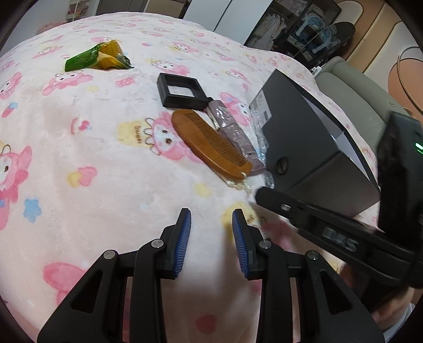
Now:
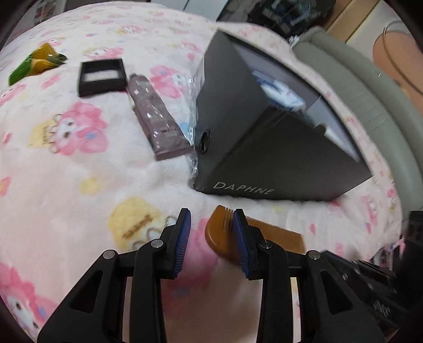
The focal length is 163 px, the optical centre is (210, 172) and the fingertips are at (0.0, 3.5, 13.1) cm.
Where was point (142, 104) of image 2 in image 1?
[228, 128]
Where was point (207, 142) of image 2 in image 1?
[284, 167]
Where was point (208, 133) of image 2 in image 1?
[286, 160]
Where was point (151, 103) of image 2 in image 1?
[235, 129]
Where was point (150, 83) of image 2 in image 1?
[227, 109]
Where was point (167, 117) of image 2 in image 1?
[248, 142]
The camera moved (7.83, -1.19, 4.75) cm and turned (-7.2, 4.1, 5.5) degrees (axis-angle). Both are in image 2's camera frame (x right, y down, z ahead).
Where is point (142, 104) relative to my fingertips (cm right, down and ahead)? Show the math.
In image 1: (228, 128)
Lens distortion: too large to triangulate
Estimated depth ≈ 16.1 cm
Right of the camera ≈ -7.7 cm
Down from the camera ≈ -7.7 cm
Offset = (right, down, depth) - fingertips = (-7.7, -7.7, 16.1) - (0.0, 3.5, 13.1) = (-7.7, -11.2, 3.0) cm
Between the fingers? no
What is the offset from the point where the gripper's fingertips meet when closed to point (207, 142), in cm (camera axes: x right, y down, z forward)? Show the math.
In image 1: (284, 167)
Lens distortion: too large to triangulate
Estimated depth ≈ 14.2 cm
Right of the camera = (x - centre x) · depth / focal length = (207 - 210) · 14.2 / 163 = -0.3 cm
Down from the camera = (y - centre y) · depth / focal length = (142 - 172) · 14.2 / 163 = -2.6 cm
Offset = (right, down, depth) - fingertips = (-0.3, -2.6, 14.2) - (0.0, 3.5, 13.1) = (-0.3, -6.1, 1.1) cm
Between the fingers? no
